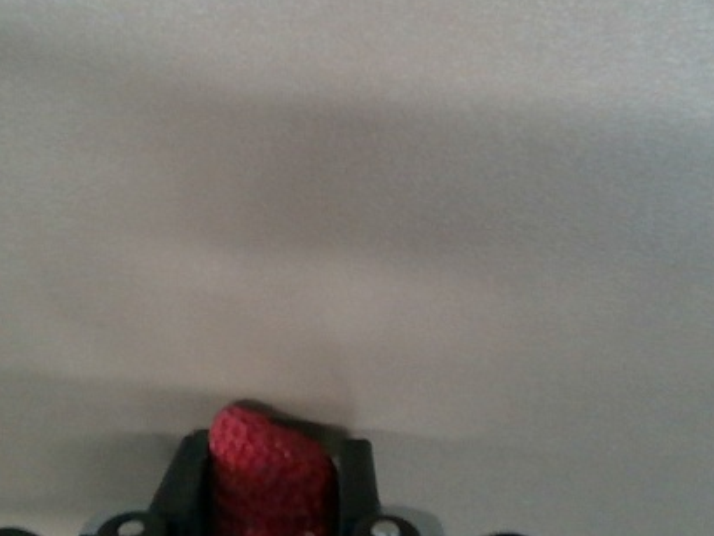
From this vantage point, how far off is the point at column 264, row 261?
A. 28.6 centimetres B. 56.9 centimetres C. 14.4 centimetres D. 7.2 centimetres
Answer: C
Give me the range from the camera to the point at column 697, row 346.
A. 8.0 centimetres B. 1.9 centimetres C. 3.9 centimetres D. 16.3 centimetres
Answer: D
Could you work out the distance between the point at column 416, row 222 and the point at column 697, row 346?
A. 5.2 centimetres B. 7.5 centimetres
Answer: B
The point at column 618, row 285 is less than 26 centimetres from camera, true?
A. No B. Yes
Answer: B
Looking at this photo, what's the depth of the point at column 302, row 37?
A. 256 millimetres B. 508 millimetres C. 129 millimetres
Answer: C
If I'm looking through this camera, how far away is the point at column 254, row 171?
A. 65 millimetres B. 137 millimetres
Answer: B
